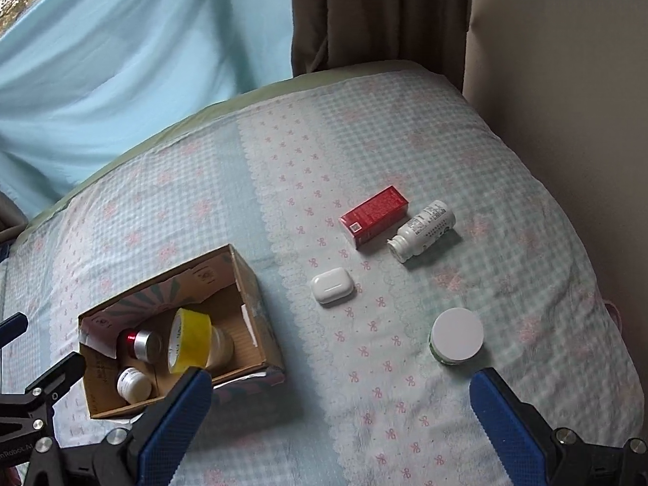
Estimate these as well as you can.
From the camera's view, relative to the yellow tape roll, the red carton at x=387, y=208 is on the right.
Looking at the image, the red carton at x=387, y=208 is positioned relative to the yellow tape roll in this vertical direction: up.
